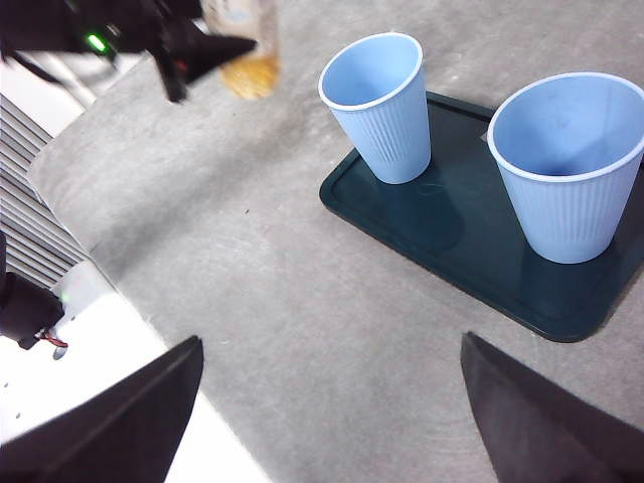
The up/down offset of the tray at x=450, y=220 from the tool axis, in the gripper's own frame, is 4.9cm down.
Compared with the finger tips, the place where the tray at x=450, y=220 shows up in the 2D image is higher.
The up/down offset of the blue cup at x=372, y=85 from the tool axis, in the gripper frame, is 5.5cm up.
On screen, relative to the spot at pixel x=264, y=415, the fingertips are higher.
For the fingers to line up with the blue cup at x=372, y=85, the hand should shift 3.7cm to the right.
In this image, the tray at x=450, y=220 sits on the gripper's right.
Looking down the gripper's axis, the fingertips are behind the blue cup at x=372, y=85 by 31.0cm.
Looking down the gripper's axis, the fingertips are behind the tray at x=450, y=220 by 25.1cm.
